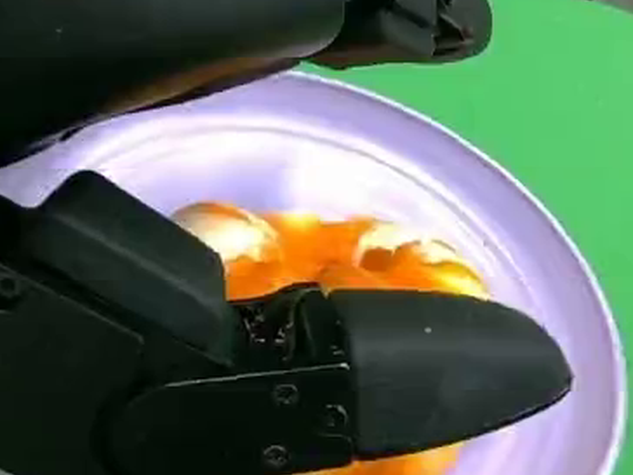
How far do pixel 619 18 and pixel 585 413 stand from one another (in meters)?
0.39

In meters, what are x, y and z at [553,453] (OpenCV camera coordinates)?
(0.066, 0.060, 0.188)

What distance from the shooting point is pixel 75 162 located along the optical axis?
0.22 meters

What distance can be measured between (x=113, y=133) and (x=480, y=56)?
22.2 cm

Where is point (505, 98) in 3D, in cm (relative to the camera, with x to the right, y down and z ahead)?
(9.8, -7.3, 35.0)

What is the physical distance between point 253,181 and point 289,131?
0.03 metres

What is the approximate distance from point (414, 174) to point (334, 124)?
3.7 centimetres

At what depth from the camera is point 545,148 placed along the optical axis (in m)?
0.33

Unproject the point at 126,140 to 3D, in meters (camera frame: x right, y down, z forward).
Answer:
(-0.064, -0.033, 0.236)

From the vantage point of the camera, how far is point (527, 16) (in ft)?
1.43

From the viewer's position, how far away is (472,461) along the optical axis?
0.19 metres

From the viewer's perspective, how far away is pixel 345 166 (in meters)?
0.26

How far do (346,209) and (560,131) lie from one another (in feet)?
0.50

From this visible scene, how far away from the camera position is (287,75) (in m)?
0.27

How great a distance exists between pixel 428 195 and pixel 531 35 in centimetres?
21.1

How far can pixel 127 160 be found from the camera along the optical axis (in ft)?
0.76

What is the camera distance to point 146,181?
0.23 meters

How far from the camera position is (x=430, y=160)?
26.6cm
